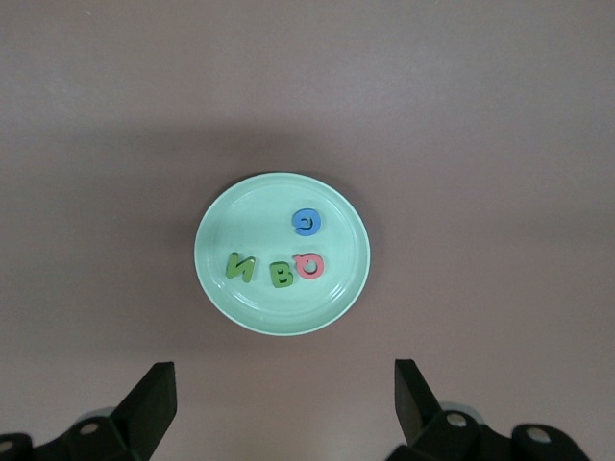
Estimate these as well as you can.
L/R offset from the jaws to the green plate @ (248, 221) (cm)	left: 5.7
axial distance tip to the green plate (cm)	27.1
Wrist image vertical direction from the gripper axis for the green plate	up
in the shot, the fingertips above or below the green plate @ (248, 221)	below
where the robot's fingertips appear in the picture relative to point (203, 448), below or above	above
